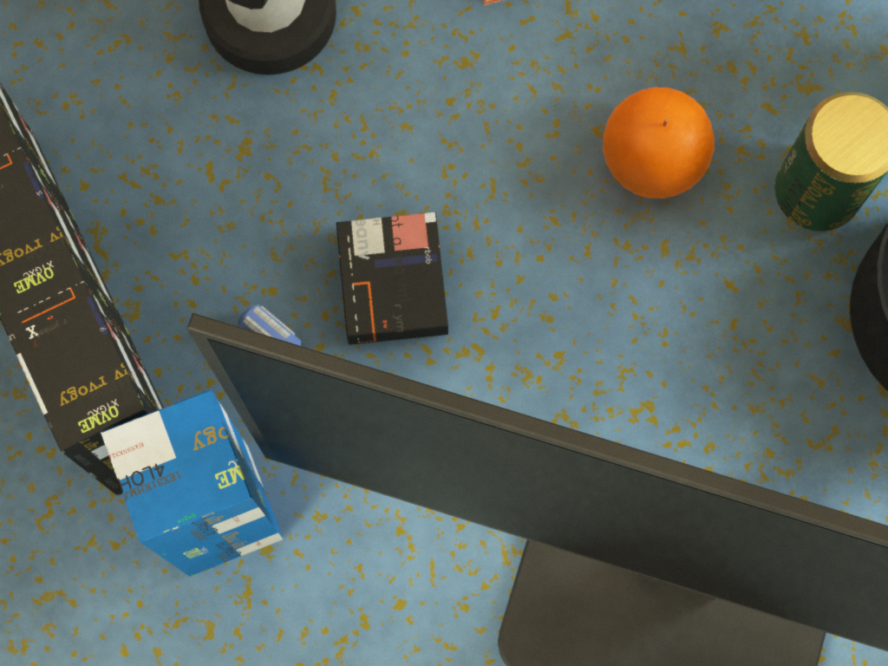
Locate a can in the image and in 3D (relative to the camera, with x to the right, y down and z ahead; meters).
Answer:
(834, 162), at (0.267, -0.116, 1.183)

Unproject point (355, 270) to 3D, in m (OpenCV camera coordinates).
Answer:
(-0.065, -0.045, 1.264)

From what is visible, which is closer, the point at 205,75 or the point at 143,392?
the point at 143,392

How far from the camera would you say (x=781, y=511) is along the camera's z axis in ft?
2.574

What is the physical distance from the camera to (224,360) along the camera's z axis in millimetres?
851

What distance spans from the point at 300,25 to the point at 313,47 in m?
0.019

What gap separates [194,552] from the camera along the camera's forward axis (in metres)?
1.150

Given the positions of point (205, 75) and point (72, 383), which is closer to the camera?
point (72, 383)

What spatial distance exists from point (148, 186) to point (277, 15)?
6.37 inches

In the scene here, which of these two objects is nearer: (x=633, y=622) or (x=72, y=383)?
(x=72, y=383)

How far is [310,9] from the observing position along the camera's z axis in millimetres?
1304

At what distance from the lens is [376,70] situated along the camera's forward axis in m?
1.329

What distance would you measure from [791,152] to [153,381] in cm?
49.2

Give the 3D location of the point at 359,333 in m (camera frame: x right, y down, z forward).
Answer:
(-0.061, 0.000, 1.253)

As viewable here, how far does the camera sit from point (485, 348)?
4.192 feet

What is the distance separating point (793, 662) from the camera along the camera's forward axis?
121.4 cm

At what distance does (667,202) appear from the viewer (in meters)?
1.304

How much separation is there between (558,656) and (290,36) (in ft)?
1.630
